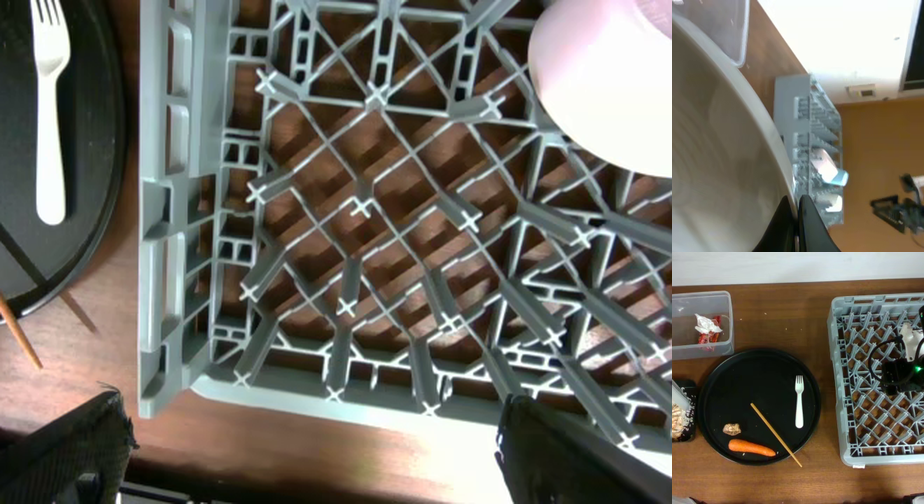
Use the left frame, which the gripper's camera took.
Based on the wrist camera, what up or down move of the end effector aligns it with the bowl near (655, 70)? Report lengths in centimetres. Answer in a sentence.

The TCP, moving up or down in the tool frame to center on the bowl near (655, 70), needs to go 6.2 cm up.

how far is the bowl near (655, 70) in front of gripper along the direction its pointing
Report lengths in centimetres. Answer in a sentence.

Ignoring sideways offset, the bowl near (655, 70) is ahead of the fingertips along the approach axis by 12.0 cm.

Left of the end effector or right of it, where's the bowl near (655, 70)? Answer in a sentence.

Measured against the claw, the bowl near (655, 70) lies right.

